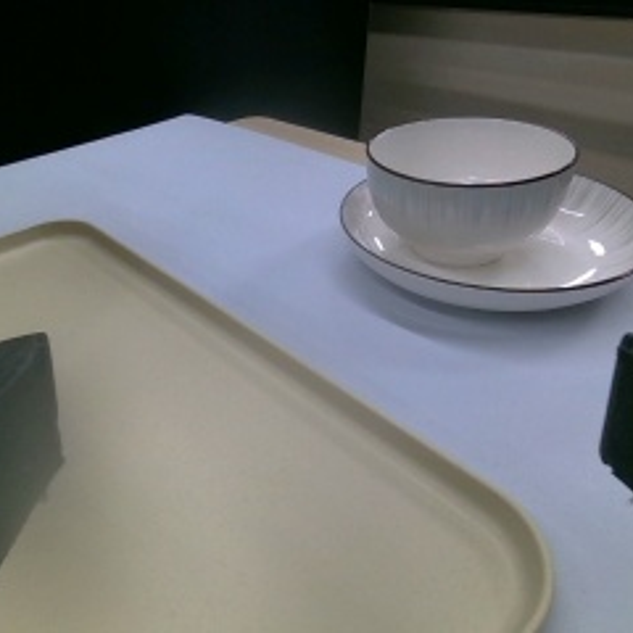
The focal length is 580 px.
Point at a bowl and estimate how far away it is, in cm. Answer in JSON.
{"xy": [499, 191], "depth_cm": 27.7}
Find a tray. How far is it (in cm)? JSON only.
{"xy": [249, 510], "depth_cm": 21.2}
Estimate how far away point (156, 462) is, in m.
0.233
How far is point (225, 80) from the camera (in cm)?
110.5
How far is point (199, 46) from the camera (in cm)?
103.4
